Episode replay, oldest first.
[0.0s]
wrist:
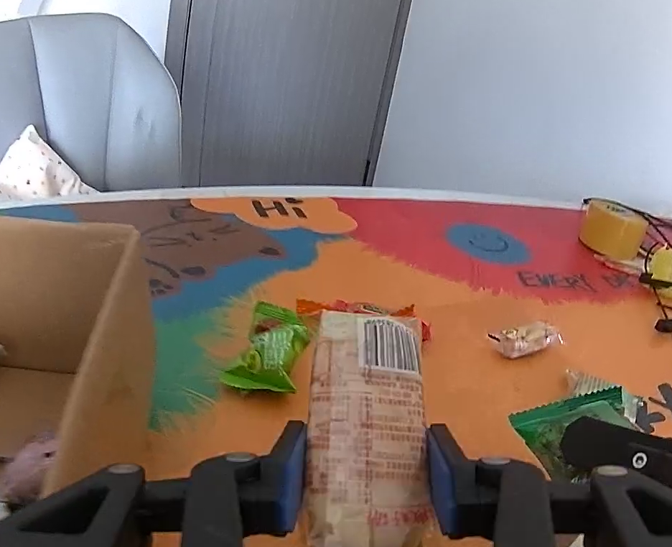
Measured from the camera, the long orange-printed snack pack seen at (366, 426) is 136 millimeters away.
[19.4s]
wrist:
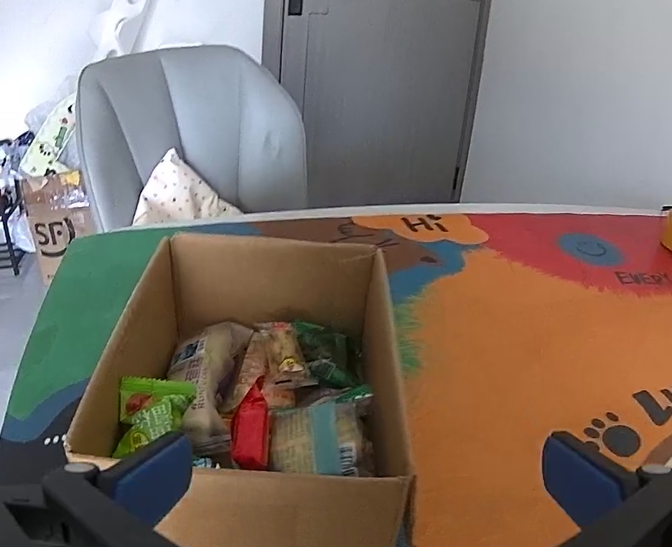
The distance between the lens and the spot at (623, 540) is 64 millimeters.
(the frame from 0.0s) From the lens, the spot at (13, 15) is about 1341 millimeters away.
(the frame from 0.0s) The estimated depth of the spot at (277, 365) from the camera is 302 millimeters.
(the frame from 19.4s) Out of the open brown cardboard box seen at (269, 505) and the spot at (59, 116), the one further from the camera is the spot at (59, 116).
